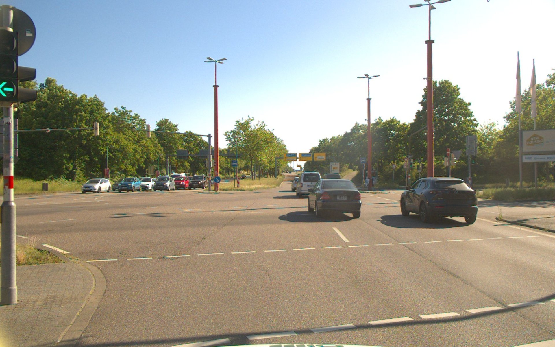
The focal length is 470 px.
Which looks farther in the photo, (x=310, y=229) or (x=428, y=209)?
(x=428, y=209)

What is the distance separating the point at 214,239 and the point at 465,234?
681 centimetres

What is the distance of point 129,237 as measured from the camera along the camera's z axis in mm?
11719

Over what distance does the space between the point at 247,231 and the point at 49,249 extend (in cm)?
541

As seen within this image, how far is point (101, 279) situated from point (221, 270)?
189 cm

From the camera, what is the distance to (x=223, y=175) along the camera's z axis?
42745 millimetres

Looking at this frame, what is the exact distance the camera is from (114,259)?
8.86 m

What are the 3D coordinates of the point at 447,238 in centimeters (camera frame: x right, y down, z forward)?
(424, 166, 1197)

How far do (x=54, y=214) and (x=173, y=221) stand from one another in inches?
248

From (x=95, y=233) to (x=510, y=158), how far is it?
67.1m

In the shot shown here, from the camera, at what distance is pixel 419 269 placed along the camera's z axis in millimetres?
8028

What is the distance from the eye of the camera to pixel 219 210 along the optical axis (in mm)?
20634

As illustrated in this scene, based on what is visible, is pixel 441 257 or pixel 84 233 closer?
pixel 441 257

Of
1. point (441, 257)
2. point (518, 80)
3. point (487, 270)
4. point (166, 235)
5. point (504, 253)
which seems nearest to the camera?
point (487, 270)

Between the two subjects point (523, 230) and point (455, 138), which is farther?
point (455, 138)

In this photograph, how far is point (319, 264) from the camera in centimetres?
840

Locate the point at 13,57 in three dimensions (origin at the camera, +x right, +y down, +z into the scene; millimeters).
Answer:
(-3165, -1266, 5494)

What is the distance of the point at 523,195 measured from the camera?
30.2m

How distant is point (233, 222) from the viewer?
51.1 feet

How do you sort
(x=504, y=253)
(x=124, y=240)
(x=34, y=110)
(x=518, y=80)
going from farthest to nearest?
(x=34, y=110)
(x=518, y=80)
(x=124, y=240)
(x=504, y=253)

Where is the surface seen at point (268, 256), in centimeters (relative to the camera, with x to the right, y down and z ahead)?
(-27, 160, 913)

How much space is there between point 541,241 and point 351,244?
488 centimetres

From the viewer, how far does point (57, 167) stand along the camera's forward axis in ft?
202
